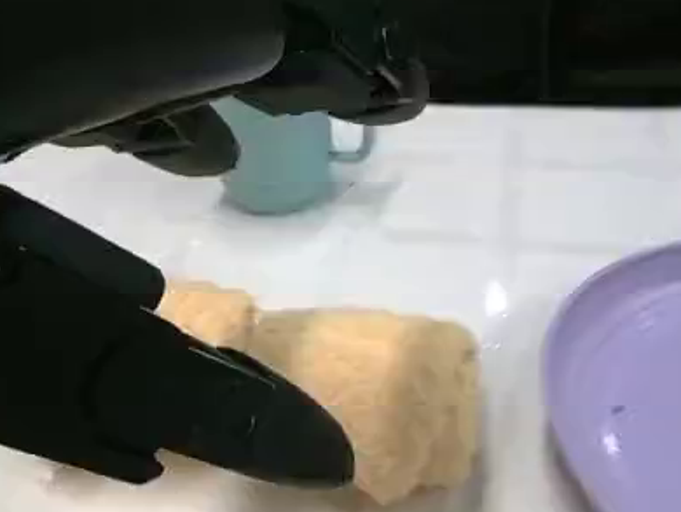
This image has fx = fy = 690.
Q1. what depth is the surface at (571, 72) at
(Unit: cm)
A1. Roughly 85.1 cm.

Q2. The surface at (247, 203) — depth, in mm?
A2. That's 426 mm.

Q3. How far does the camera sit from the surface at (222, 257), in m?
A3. Roughly 0.393 m from the viewpoint.

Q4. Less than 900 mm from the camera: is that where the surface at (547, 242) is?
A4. yes

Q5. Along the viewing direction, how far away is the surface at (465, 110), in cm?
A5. It's about 52.4 cm away.

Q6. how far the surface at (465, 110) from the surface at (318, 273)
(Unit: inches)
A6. I get 8.7 in.

